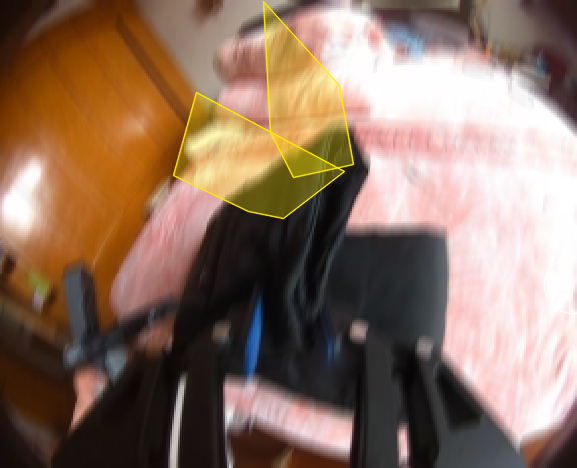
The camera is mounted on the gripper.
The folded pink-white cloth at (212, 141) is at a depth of 0.79 m.
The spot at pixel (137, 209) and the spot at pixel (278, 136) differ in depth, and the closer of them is the spot at pixel (278, 136).
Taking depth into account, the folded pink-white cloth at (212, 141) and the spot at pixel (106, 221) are 1.22 m apart.
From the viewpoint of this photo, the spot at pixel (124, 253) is 1.39 m away.
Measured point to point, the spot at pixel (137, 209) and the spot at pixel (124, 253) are 0.38 m apart.
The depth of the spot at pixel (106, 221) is 1.26 m.
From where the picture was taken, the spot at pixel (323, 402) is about 0.18 m away.
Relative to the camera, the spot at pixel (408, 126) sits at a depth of 0.44 m.
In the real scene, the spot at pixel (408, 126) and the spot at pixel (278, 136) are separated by 0.39 m, point to point.
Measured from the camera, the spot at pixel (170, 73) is 1.55 m away.
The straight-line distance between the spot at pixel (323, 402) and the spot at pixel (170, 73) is 2.60 m.
